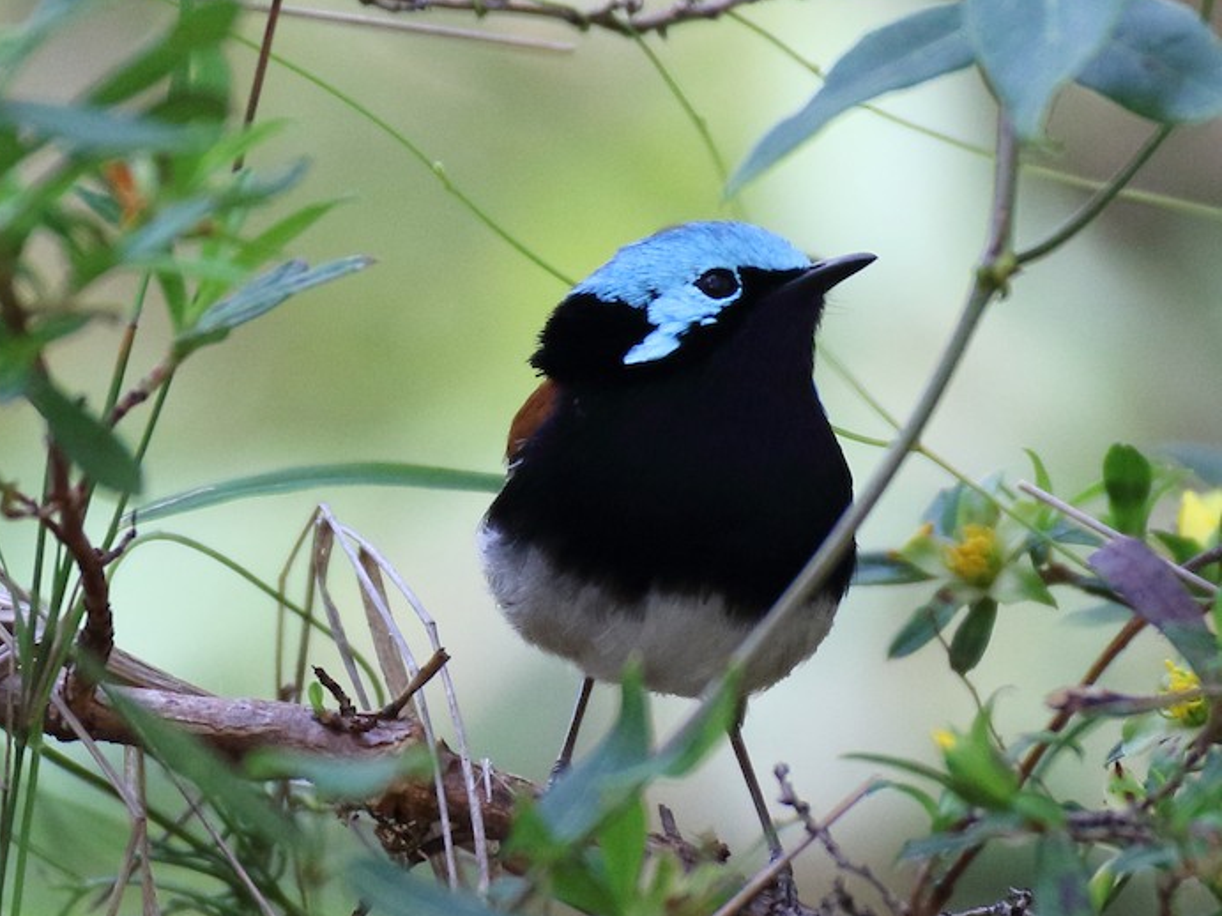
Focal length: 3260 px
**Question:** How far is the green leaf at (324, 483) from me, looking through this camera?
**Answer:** 9.9 inches

